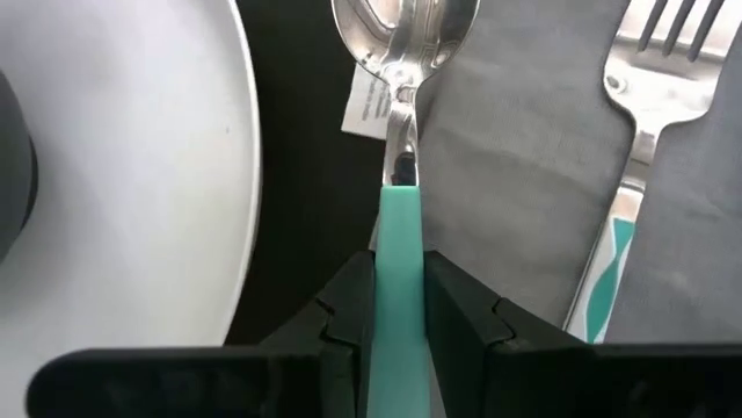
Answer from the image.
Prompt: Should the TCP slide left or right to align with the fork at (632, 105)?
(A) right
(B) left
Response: A

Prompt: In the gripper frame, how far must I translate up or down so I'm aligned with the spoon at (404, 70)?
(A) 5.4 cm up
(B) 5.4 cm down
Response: A

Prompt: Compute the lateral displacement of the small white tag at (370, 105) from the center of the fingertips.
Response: 1.0 cm left

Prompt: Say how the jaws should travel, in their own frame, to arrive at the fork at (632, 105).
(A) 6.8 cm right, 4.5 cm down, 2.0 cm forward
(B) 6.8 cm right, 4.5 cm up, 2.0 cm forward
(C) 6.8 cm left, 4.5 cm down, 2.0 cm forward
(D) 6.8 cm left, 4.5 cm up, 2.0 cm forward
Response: B

